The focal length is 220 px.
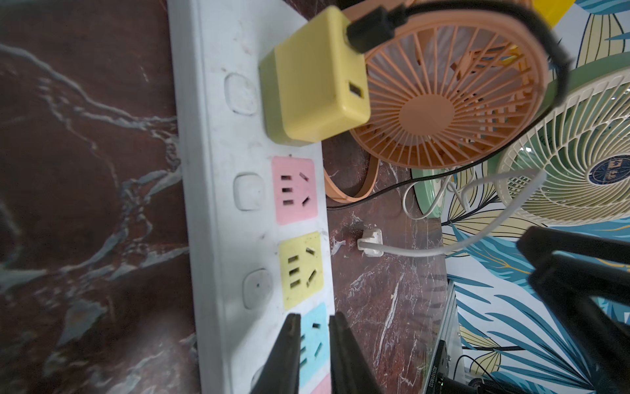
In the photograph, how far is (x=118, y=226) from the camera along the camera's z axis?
0.293 feet

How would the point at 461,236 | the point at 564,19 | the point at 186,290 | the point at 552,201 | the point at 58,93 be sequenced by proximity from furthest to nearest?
the point at 461,236, the point at 564,19, the point at 552,201, the point at 186,290, the point at 58,93

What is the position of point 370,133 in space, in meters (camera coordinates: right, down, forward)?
(0.051, -0.053, 0.200)

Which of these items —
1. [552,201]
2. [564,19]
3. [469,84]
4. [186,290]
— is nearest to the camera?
[186,290]

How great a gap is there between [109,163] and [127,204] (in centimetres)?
1.6

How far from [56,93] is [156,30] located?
0.049m

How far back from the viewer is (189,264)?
0.356 feet

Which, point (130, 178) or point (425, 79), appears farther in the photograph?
point (425, 79)

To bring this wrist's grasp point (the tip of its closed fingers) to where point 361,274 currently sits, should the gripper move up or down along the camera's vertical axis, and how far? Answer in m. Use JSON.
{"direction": "down", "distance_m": 0.029}

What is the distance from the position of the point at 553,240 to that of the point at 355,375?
13.4 cm

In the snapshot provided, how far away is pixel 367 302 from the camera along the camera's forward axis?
0.245 m

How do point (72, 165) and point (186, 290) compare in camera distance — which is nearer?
point (72, 165)

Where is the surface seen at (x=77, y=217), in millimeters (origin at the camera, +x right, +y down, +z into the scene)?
(-87, 7, 81)

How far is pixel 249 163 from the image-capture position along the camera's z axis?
0.339 ft

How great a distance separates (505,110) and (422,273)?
34.0cm

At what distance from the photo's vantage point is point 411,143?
0.192 metres

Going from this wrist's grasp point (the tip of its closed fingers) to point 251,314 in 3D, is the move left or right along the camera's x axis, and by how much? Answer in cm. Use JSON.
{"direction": "left", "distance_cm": 2.8}

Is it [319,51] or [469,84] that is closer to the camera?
[319,51]

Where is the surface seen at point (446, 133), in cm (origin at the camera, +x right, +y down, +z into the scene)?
(10.3, -4.6, 17.1)

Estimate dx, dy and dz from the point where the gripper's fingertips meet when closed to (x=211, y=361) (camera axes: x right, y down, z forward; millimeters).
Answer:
(-45, 17, 1)

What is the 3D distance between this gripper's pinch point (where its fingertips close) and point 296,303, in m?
0.028

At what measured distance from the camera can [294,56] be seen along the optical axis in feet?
0.308

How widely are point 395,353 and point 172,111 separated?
0.350 m

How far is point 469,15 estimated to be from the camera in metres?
0.097

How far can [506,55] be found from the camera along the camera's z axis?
0.119 meters

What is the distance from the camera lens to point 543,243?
4.79 inches

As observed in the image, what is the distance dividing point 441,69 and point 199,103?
0.136 metres
